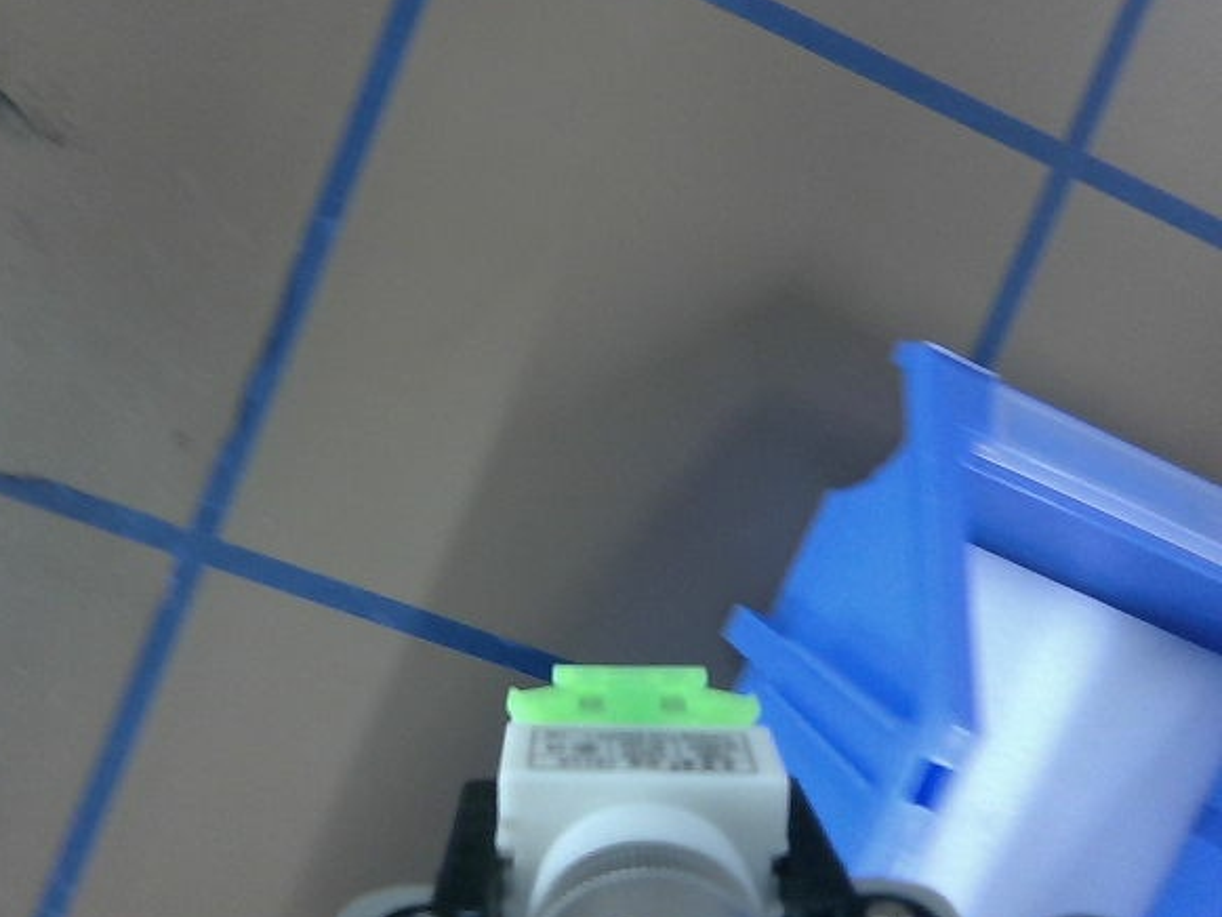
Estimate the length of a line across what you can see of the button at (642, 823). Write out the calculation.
Real span ≈ 4.0 cm
Endpoints: (497, 821), (789, 826)
Apparent span = sqrt((789 - 497)^2 + (826 - 821)^2) = 292 px
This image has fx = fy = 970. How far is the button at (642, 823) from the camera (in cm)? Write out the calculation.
Distance from the camera = focal length * real span / apparent span = 970 * 4.0 / 292 = 13.3 cm
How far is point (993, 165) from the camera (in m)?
0.349
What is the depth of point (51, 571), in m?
0.322
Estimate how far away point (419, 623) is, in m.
0.341
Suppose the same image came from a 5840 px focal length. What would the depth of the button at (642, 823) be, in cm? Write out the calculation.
Distance from the camera = focal length * real span / apparent span = 5840 * 4.0 / 292 = 80.0 cm
